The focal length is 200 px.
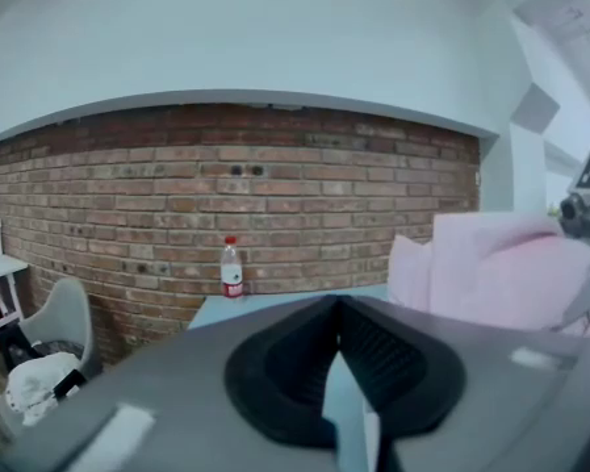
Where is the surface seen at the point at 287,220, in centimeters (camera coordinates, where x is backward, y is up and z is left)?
(-70.0, 5.5, 2.8)

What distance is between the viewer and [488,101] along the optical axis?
1.661 feet

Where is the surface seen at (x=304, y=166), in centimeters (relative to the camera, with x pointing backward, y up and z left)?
(-66.7, 24.4, -2.8)

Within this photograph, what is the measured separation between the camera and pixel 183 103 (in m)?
0.557

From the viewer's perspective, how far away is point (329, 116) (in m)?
0.633

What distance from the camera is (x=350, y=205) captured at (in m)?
0.704

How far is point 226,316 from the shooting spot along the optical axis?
619 mm

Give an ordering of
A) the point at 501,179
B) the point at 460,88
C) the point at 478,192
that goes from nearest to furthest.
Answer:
1. the point at 460,88
2. the point at 501,179
3. the point at 478,192

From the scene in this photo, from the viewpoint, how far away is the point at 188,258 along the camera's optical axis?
2.316 ft

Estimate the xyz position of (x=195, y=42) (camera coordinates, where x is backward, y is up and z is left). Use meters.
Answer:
(-0.433, 0.583, 0.355)

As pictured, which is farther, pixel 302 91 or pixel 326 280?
pixel 326 280

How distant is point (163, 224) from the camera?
0.677 m

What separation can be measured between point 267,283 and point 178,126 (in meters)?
0.647

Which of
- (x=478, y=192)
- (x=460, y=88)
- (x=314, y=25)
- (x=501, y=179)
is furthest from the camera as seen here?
(x=478, y=192)

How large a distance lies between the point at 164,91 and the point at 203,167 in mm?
275

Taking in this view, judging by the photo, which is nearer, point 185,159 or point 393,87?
point 393,87

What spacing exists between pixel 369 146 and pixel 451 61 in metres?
0.561

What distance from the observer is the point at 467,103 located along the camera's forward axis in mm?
507

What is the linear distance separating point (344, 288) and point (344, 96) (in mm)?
691

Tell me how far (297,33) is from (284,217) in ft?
2.064

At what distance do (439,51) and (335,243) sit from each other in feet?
3.029

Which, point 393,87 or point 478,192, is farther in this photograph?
point 478,192

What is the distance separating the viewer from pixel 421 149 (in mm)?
674
